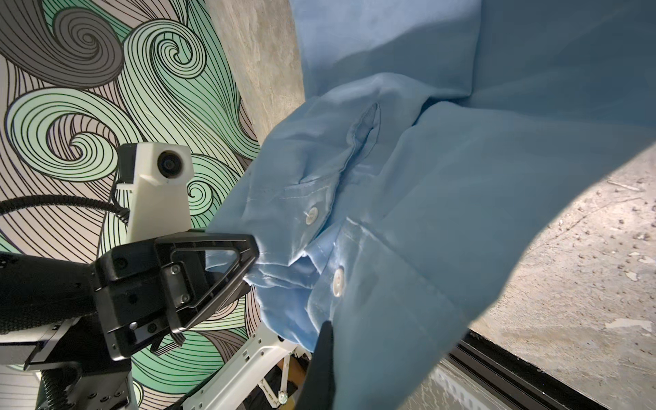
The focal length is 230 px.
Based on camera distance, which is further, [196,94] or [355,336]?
[196,94]

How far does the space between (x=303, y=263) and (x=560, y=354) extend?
224mm

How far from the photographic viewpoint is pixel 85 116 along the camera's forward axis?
47.0 cm

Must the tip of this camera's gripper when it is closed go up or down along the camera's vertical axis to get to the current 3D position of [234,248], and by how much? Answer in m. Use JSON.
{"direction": "up", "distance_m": 0.020}

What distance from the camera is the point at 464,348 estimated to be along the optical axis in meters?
0.28

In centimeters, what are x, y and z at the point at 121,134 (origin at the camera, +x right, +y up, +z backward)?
(-47.4, 13.9, -50.6)

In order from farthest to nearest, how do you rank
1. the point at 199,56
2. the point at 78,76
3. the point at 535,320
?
the point at 199,56 → the point at 78,76 → the point at 535,320

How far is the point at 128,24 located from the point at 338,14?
1.847 feet

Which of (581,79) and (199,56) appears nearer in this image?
(581,79)

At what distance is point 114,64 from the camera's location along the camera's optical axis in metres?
0.48

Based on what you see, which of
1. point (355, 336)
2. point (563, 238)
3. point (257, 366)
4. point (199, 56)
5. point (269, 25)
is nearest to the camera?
point (355, 336)

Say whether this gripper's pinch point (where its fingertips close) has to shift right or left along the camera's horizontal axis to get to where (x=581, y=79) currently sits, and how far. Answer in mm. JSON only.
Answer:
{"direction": "right", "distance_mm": 124}

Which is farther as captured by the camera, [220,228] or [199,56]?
[199,56]

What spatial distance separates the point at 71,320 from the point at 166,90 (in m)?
0.52

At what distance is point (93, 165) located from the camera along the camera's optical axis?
1.596 ft

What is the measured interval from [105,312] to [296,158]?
15.4cm

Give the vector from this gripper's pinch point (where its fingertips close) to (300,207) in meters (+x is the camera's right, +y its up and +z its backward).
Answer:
(-0.024, 0.047, -0.064)

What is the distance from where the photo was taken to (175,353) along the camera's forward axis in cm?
62.2

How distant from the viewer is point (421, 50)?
6.41 inches

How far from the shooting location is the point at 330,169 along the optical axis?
163 millimetres

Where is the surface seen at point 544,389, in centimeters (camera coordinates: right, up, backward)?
(19.4, -16.5, -21.5)

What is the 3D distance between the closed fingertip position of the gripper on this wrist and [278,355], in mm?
366

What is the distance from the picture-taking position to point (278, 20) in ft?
1.03

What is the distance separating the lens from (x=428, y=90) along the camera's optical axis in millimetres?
157

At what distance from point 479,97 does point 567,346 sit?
7.74 inches

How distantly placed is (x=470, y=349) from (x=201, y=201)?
0.64 meters

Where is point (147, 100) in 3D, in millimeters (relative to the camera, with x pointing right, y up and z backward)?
(-431, 214, -521)
